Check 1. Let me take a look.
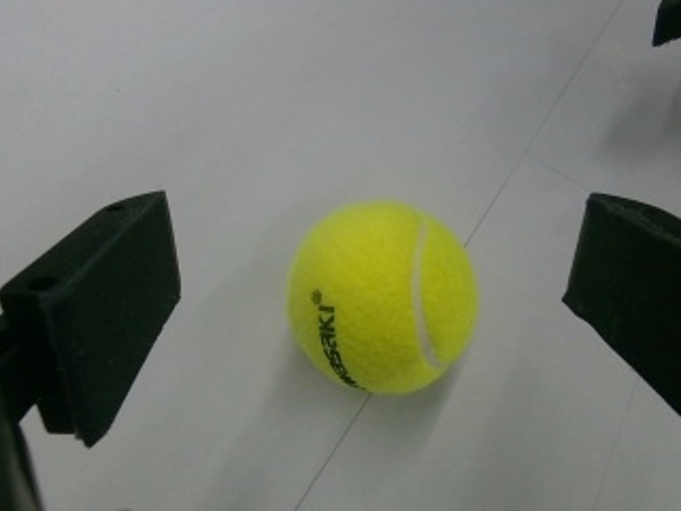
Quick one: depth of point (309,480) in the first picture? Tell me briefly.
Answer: The depth is 16.4 cm.
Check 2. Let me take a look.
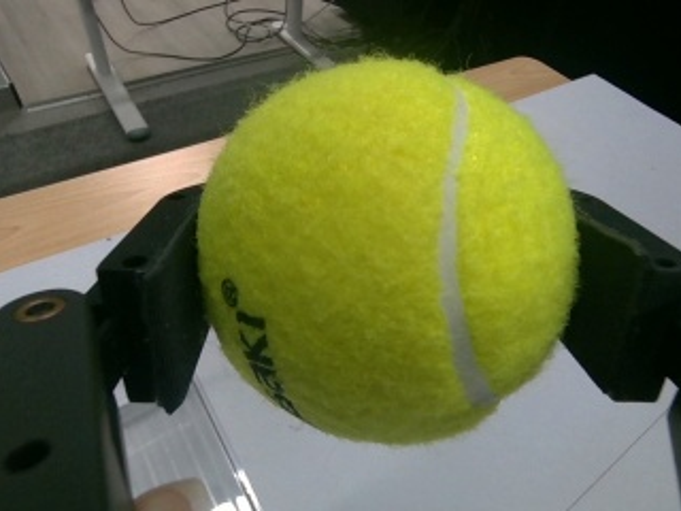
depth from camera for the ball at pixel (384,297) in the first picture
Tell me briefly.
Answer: That's 13.3 cm.
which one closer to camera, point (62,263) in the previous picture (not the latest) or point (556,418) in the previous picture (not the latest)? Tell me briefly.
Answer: Going with point (62,263) in the previous picture (not the latest).
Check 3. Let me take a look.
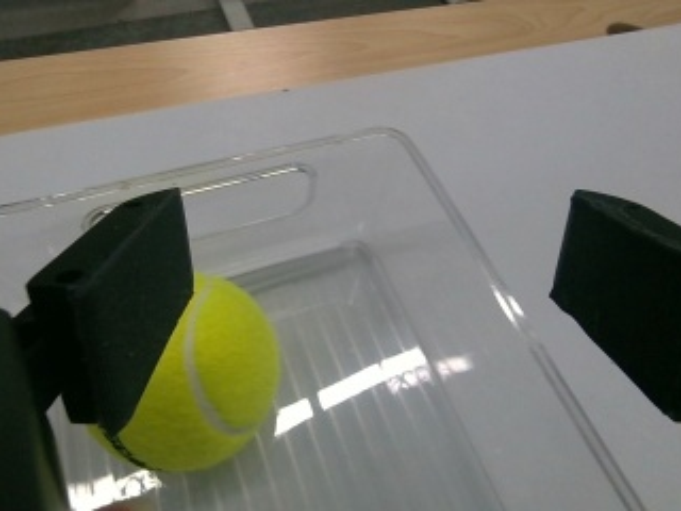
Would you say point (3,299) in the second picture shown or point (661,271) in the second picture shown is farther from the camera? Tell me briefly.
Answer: Point (3,299) in the second picture shown, it's more distant.
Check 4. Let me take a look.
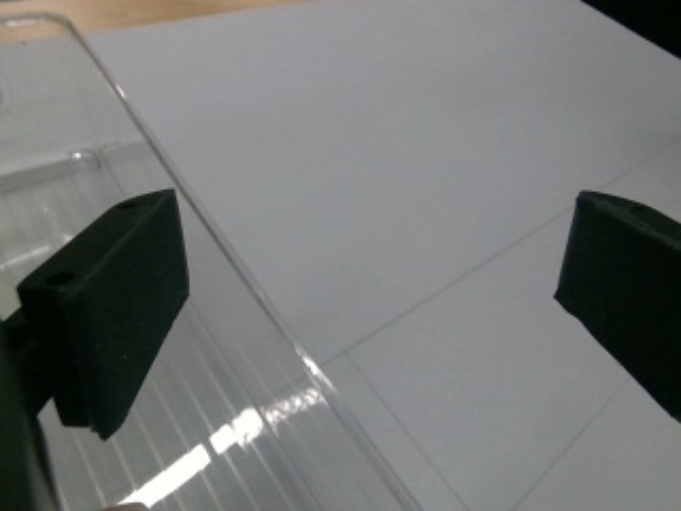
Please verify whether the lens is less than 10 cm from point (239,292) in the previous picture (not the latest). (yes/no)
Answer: No.
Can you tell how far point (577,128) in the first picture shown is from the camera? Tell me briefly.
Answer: Maybe 26.6 cm.
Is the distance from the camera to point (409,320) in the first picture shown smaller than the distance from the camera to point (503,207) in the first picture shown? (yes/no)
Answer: Yes.
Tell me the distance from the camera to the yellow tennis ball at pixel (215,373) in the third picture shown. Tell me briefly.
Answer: 13.6 cm from the camera.
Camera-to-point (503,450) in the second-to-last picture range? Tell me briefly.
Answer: It's roughly 19.0 cm from the lens.
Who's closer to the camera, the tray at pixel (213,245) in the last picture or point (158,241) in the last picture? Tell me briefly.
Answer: Point (158,241) in the last picture is nearer.
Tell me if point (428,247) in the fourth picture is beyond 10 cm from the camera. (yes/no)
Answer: Yes.
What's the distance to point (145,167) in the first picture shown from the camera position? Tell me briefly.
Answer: It's about 21.7 cm away.
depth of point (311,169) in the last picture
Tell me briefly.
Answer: Somewhere near 28.3 cm.
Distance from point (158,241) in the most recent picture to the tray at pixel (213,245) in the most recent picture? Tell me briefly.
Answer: Straight line: 14.6 cm.
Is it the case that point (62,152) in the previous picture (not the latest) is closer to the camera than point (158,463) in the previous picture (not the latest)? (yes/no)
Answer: No.
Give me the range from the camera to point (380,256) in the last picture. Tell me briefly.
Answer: I'd say 25.0 cm.
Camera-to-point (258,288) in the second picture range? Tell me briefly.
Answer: 5.5 cm or so.
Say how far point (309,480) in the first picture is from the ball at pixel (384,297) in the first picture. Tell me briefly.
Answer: About 7.8 cm.
